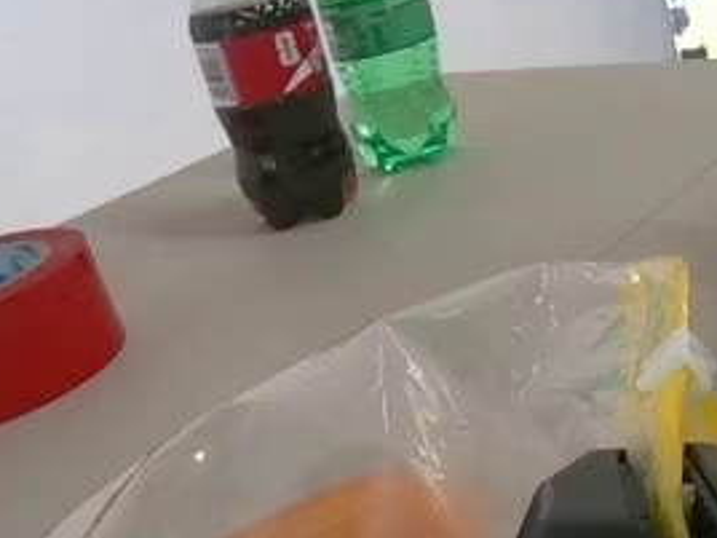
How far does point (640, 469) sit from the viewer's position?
0.288 feet

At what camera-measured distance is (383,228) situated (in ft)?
1.760

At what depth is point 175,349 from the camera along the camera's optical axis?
18.33 inches

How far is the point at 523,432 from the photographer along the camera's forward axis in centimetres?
12.9

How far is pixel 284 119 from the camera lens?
559mm

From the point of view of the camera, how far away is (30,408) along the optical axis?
450mm

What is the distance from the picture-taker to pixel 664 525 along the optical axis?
8.2cm

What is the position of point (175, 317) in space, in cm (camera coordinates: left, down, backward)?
(8.1, 2.3, -50.2)

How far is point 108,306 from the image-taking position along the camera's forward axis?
49.7cm

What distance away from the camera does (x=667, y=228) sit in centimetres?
42.7

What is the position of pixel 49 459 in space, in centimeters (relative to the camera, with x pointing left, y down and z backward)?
(10.9, 6.9, -39.7)

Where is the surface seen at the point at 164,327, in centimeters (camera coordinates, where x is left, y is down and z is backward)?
(8.5, 2.8, -49.5)
